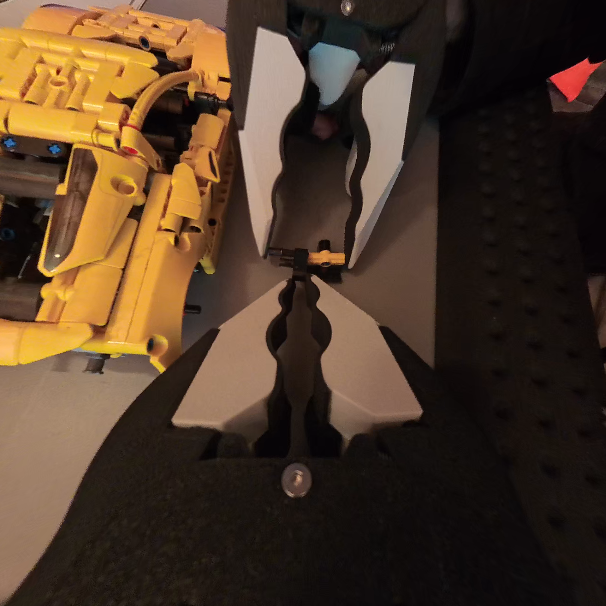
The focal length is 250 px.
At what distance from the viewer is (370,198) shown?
140 millimetres

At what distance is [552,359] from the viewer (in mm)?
148

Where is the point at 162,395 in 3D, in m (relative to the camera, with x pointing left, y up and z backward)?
(0.039, -0.025, -0.070)

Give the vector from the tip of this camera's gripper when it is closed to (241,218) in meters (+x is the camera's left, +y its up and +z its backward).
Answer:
(0.043, 0.044, -0.024)

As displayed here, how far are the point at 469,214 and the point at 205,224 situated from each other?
178 mm

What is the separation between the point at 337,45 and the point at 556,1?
0.179m

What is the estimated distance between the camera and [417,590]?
38 mm

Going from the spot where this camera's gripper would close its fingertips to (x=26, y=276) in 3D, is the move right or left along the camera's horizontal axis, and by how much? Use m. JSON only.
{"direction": "left", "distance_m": 0.119}

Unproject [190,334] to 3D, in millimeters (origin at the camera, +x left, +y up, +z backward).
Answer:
(65, -18, -147)

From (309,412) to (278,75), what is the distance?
0.169m

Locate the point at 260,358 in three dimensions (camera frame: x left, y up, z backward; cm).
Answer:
(1.4, -1.8, -8.2)

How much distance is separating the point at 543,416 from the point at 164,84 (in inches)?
10.04

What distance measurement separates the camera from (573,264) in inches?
6.81

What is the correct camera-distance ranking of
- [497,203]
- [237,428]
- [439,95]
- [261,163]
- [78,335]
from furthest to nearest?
[439,95] > [497,203] > [261,163] > [78,335] > [237,428]

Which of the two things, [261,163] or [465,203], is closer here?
[261,163]

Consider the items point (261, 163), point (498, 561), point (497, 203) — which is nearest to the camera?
point (498, 561)

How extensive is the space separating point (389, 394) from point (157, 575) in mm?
59

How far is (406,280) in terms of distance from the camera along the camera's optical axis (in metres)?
0.177

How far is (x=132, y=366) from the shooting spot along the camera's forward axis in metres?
0.138

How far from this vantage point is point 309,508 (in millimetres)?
46

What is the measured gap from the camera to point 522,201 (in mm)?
188

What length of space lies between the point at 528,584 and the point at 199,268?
0.165 m

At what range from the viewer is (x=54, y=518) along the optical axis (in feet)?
0.374

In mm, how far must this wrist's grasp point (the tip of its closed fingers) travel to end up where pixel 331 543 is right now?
123

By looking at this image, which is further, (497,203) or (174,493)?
(497,203)

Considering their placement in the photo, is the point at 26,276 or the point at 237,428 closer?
the point at 237,428

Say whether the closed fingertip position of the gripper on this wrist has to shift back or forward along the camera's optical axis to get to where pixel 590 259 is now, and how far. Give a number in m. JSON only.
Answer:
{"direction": "forward", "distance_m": 0.038}
